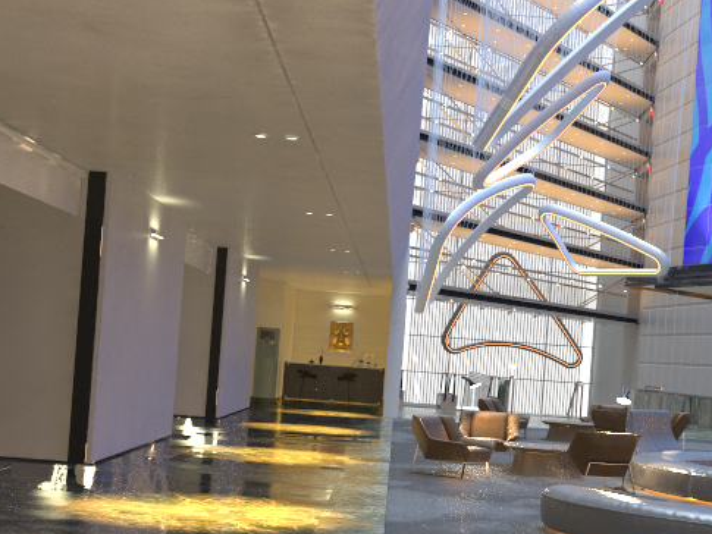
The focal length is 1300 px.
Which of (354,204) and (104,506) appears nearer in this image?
(104,506)

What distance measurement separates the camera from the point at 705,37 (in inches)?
1613

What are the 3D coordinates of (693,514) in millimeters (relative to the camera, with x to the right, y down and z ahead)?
(2789, 2042, 10534)

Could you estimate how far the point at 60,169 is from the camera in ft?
47.9

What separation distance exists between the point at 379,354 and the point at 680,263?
1755 cm

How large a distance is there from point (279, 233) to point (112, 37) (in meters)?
13.9

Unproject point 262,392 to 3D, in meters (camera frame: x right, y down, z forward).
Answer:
(-2.73, 3.67, 37.98)

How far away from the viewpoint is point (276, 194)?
16.6 meters

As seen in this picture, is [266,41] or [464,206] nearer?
[266,41]

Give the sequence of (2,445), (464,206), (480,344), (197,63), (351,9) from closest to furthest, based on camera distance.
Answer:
(351,9)
(197,63)
(2,445)
(464,206)
(480,344)

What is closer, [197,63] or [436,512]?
[197,63]

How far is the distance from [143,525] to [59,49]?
392 cm

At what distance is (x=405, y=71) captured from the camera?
34.5 ft

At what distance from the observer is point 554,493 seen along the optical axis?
461 inches

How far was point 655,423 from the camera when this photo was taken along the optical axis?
18736 millimetres

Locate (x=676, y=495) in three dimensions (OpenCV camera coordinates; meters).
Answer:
(3.94, 2.81, 15.74)

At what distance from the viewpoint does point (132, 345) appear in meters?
17.3

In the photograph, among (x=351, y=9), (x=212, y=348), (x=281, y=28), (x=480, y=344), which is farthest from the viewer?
(x=480, y=344)

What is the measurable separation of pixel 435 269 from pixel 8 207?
19.2m

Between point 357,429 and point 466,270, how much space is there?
2178 cm

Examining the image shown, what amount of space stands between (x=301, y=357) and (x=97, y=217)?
27.7 m

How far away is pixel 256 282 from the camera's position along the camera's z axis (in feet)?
102

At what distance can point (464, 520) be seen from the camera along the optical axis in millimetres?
12291
